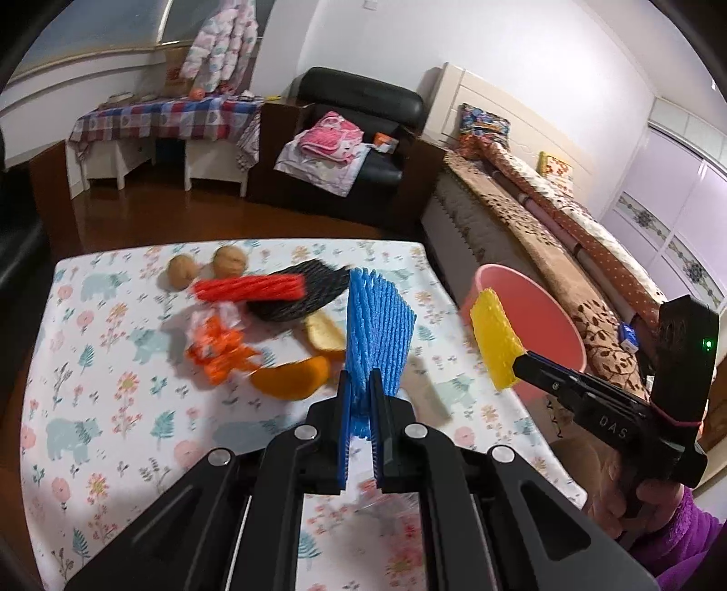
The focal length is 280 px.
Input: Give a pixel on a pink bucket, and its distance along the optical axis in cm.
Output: x=532, y=337, 44.1 cm
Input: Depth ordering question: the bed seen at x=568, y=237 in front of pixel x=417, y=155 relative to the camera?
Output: yes
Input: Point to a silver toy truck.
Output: I can't see the silver toy truck here.
